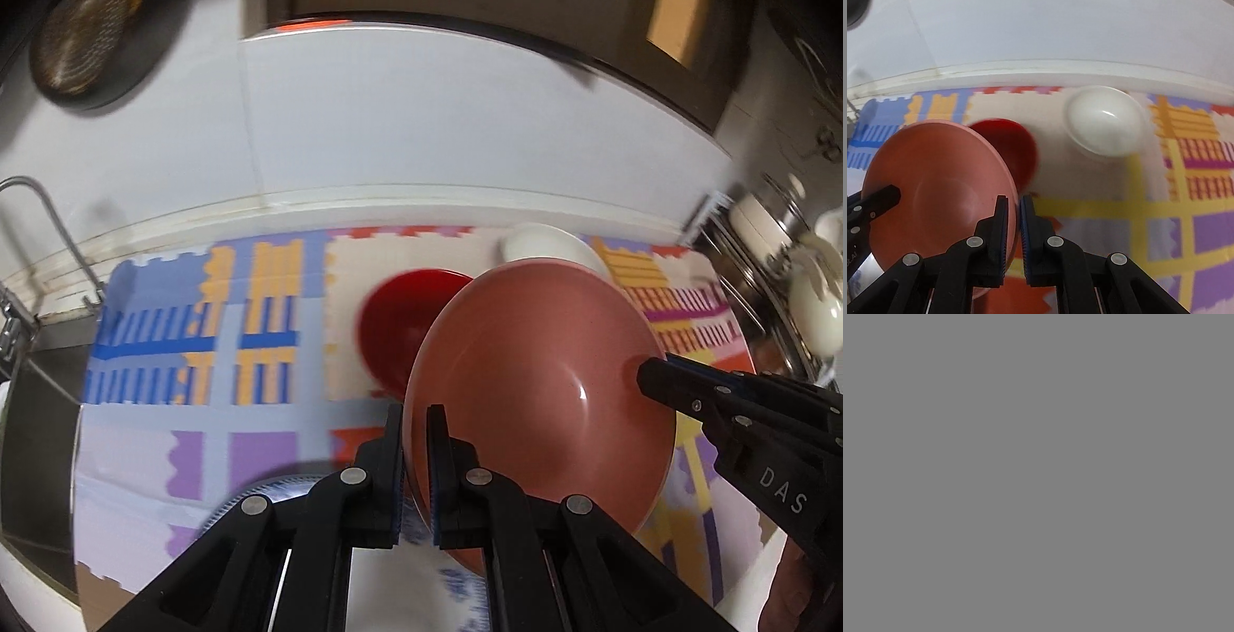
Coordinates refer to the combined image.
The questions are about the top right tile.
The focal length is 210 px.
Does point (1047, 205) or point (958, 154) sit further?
point (1047, 205)

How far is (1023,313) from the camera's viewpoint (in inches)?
7.91

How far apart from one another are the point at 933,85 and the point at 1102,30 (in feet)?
1.14

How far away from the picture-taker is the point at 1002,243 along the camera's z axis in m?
0.08

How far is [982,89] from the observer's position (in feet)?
1.25

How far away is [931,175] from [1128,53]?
35.7 cm

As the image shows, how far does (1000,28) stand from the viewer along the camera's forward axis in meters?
0.29

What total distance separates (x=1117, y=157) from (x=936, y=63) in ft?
1.23

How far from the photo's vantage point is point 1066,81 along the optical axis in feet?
1.19

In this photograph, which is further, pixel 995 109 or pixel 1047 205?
pixel 995 109

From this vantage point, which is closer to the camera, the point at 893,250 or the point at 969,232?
the point at 893,250

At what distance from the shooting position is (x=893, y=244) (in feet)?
0.39

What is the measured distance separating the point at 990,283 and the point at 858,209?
0.11m

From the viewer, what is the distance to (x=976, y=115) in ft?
1.17

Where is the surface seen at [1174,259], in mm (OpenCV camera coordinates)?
(191, 143, 220)

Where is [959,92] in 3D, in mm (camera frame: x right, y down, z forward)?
(-160, -129, 382)

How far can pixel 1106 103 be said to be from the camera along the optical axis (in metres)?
0.32
